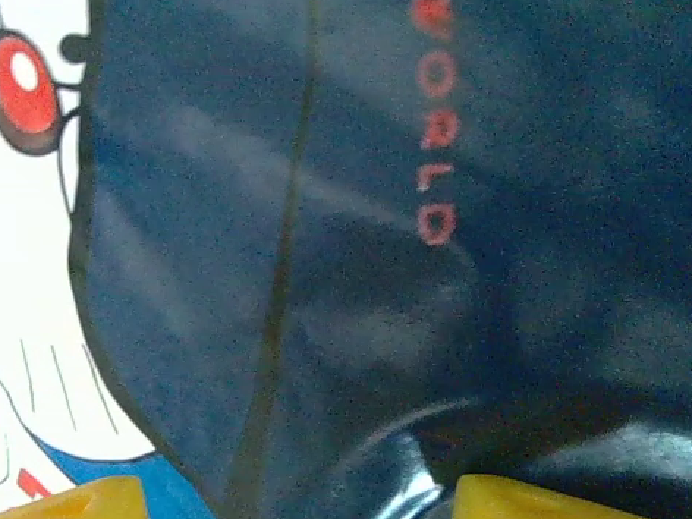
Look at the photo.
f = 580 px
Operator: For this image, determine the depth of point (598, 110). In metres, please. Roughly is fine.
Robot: about 0.07 m
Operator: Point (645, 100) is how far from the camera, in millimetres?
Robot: about 66 mm
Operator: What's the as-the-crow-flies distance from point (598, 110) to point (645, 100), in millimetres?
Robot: about 5 mm
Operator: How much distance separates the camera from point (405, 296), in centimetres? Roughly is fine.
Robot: about 8 cm
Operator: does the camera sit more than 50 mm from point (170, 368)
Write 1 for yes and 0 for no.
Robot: 1
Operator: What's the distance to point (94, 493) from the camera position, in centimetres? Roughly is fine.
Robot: about 8 cm
